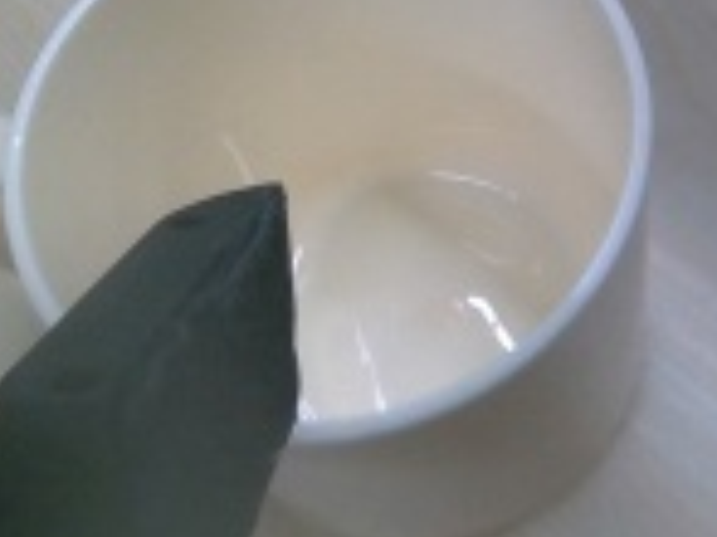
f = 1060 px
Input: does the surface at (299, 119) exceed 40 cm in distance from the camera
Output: No
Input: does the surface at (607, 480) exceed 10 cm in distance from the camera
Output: Yes
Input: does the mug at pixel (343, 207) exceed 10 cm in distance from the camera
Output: Yes
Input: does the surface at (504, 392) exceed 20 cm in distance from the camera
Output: No
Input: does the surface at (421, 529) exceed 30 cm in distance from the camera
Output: No
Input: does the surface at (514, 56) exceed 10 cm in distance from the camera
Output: Yes
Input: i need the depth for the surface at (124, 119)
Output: 16.3 cm
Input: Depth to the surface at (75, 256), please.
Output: 14.7 cm
